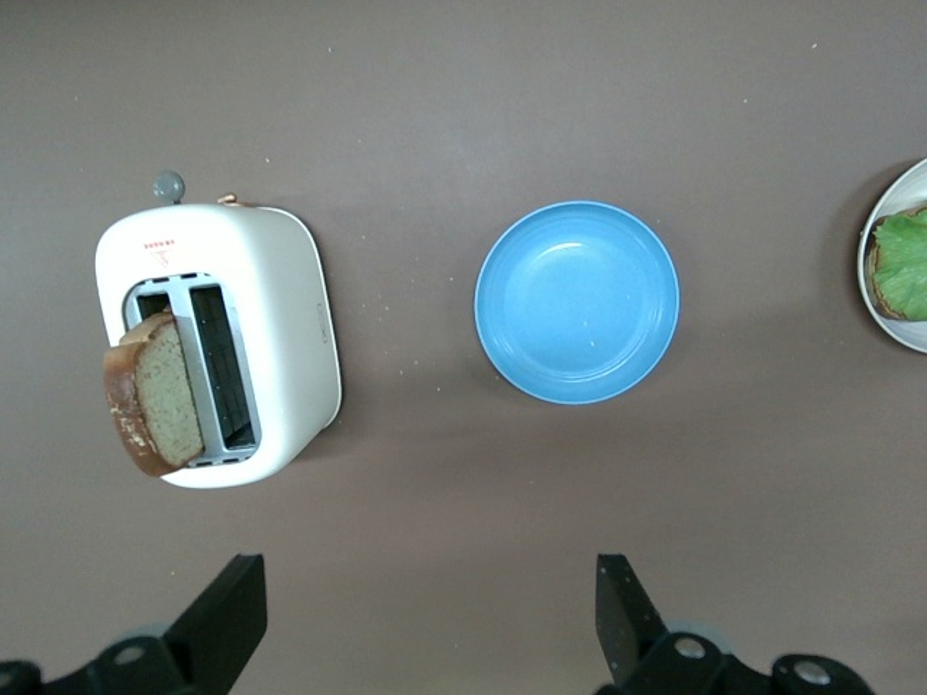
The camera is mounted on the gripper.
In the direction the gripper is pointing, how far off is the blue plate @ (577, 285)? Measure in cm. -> around 40.6 centimeters
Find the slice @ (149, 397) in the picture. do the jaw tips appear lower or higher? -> lower
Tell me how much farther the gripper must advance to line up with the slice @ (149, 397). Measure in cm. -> around 21.6 centimeters
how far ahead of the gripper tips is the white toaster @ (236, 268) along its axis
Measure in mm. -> around 260 millimeters
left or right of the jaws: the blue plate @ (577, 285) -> right
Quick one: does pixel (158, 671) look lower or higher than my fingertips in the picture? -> lower
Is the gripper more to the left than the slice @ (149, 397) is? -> no
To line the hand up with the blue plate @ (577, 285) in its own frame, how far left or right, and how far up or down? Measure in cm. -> 11.8 centimeters to the right, then 9.5 centimeters up
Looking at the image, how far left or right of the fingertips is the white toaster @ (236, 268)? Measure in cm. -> 16.2 centimeters to the left
